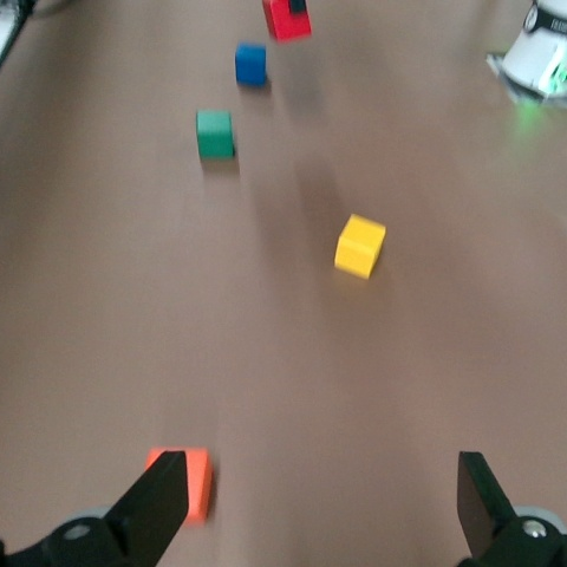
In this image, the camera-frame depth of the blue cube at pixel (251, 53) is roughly 0.80 m.
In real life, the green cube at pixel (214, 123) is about 0.07 m long.
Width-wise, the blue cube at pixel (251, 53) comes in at 0.05 m.
